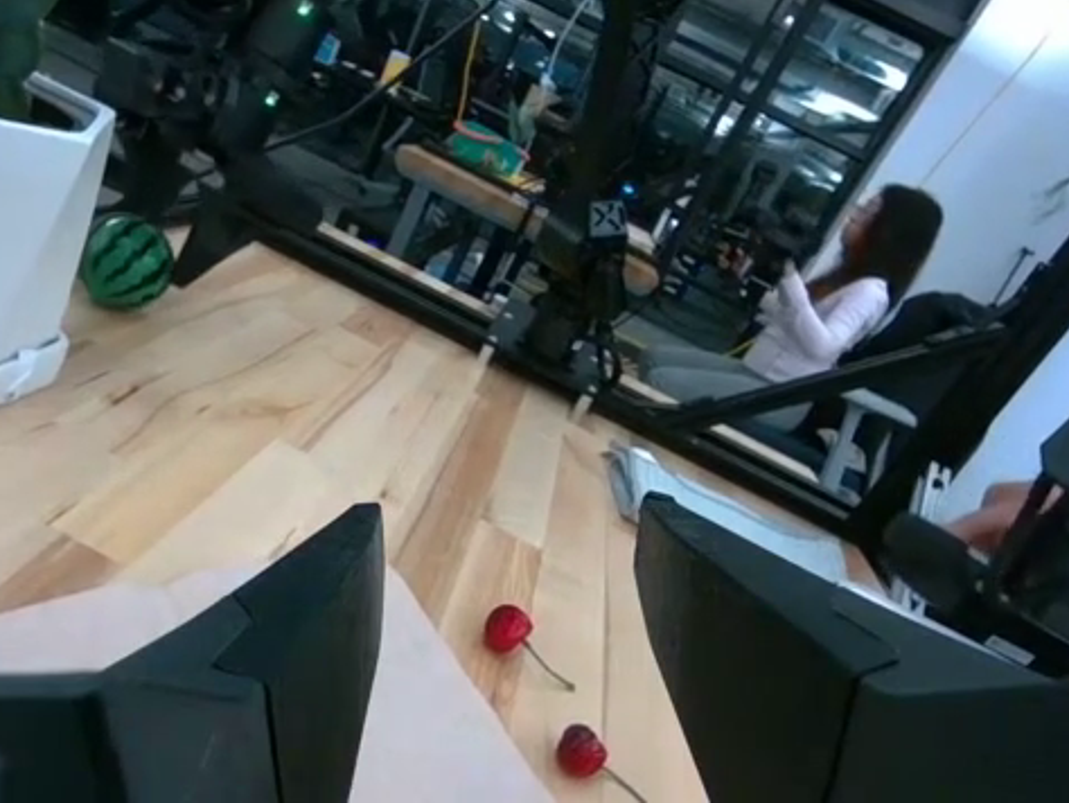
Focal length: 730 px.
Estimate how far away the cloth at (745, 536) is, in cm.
55.5
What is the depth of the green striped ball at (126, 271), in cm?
48.4
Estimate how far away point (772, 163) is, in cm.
361.7
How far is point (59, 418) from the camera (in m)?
0.369
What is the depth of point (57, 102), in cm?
35.4
